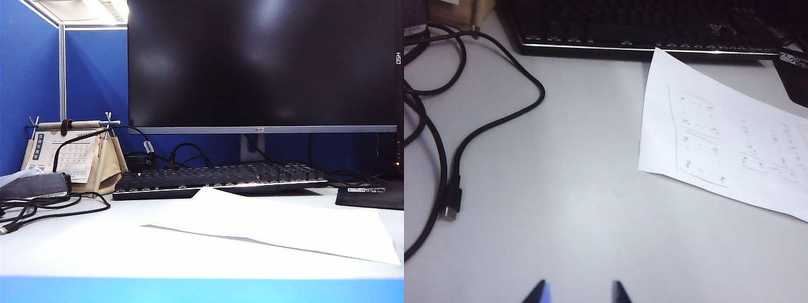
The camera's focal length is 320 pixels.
[request] Report the depth value at point [433, 201].
[reply] I'd estimate 214 mm.
[request] checking depth order, the paper at [734, 148] or point [430, 221] nearer the camera?
[reply] Closer: point [430, 221]
[request] Which has more distance from the camera: point [736, 111] or point [747, 199]?
[reply] Point [736, 111] is further.
[request] Estimate how far point [641, 200] lies from the paper at [734, 148] in the physical scene.
[reply] Approximately 153 mm.
[request] Report the point-to-point distance between point [471, 63] and point [433, 201].
[reply] I'd say 162 mm.
[request] Estimate the distance that separates point [747, 199] and point [736, 111].
[reply] It comes to 151 mm.
